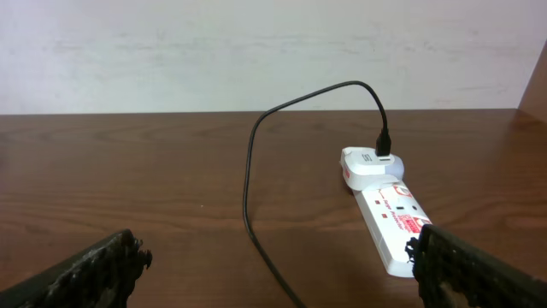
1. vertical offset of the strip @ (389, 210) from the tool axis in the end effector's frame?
0.115 m down.
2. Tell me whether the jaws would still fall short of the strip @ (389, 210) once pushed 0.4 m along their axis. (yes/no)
No
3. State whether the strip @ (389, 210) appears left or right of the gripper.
Right.
